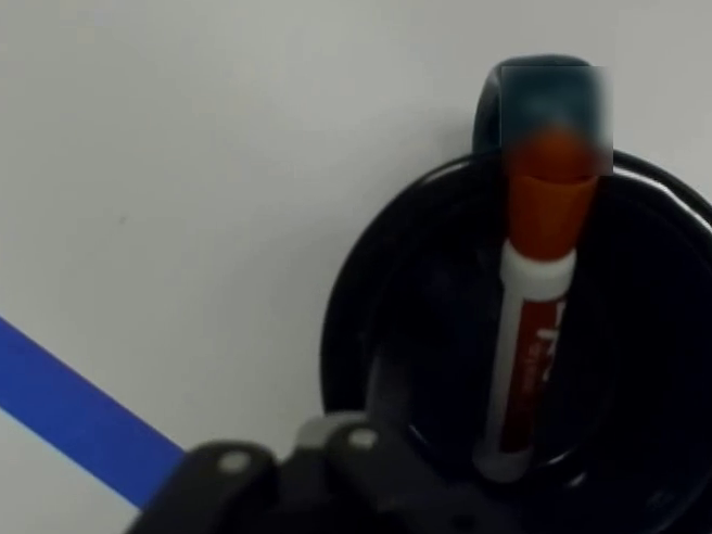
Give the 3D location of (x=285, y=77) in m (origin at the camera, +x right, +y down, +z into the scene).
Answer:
(-0.023, -0.064, 0.276)

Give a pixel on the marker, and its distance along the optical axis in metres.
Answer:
(535, 323), 0.177 metres

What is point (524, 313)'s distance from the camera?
175 mm

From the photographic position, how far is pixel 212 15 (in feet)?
0.91

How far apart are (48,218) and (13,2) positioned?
74 mm

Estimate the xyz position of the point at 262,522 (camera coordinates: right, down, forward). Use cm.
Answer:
(-1.3, 3.5, 10.9)

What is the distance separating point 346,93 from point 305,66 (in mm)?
17

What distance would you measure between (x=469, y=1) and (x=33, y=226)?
6.52 inches

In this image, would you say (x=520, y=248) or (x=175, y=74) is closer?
(x=520, y=248)

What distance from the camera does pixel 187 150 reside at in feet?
0.90

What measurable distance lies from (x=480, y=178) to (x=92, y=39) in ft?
0.54

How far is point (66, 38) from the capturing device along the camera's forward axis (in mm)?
279

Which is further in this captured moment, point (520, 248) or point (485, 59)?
point (485, 59)

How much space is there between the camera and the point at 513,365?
184 millimetres

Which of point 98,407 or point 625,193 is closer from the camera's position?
point 625,193

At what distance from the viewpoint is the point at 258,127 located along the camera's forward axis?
10.81 inches

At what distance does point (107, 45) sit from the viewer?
278 millimetres

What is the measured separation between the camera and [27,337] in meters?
0.27
